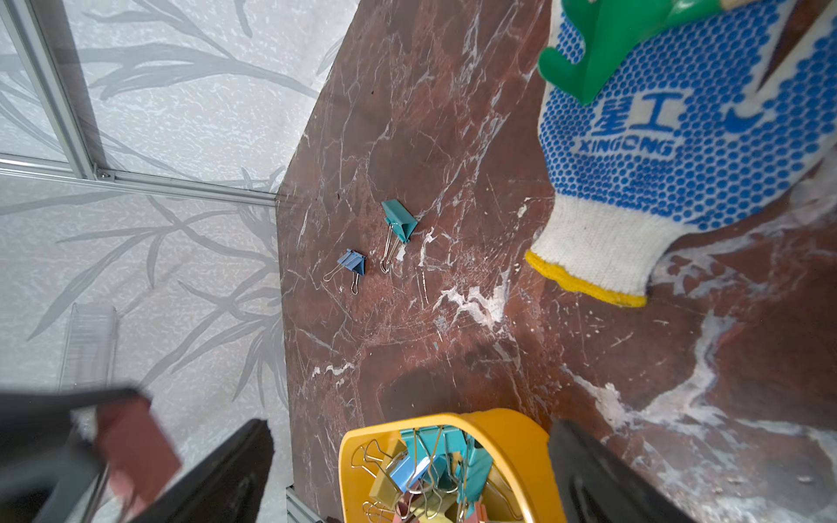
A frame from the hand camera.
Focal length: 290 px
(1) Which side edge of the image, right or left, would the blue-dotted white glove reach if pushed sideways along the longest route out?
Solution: left
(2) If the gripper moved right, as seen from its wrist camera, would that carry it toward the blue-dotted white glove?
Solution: yes
